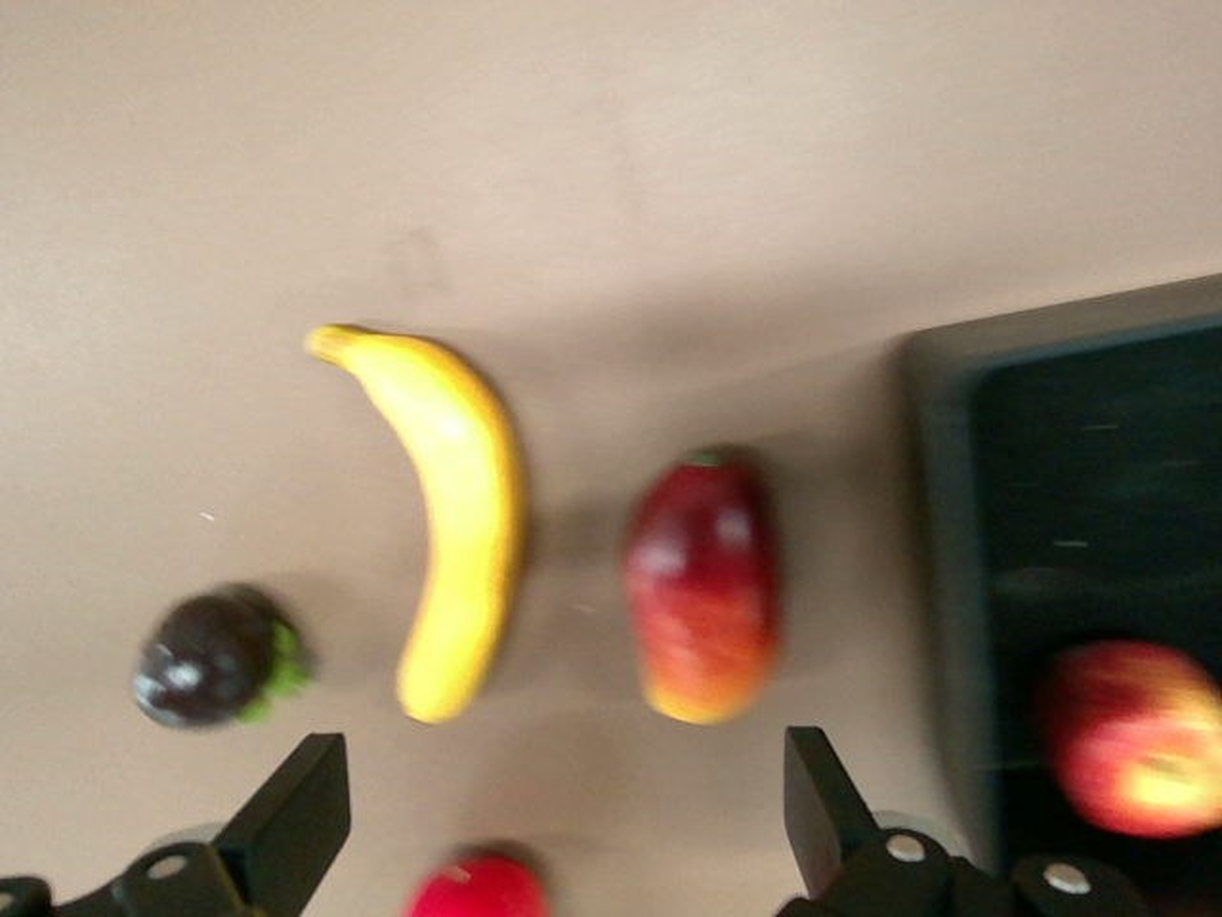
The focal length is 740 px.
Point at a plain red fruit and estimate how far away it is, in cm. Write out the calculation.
Location: (480, 889)
Edge pixels: (422, 885), (541, 885)
Apparent span = 541 - 422 = 119 px
Actual span: about 6.1 cm
Depth = focal length * actual span / apparent span = 740 * 6.1 / 119 = 37.9 cm
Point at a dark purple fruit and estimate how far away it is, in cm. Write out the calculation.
Location: (209, 660)
Edge pixels: (172, 608), (256, 719)
Apparent span = sqrt((256 - 172)^2 + (719 - 608)^2) = 139 px
Actual span: about 6.6 cm
Depth = focal length * actual span / apparent span = 740 * 6.6 / 139 = 35.1 cm
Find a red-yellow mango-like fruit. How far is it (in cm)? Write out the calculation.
Location: (701, 587)
Edge pixels: (626, 600), (779, 577)
Apparent span = sqrt((779 - 626)^2 + (600 - 577)^2) = 155 px
Actual span: about 6.2 cm
Depth = focal length * actual span / apparent span = 740 * 6.2 / 155 = 29.6 cm
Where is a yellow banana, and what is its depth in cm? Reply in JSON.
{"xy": [457, 516], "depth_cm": 30.7}
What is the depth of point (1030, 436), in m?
0.306
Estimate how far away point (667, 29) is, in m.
0.272
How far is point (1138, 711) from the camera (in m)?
0.292
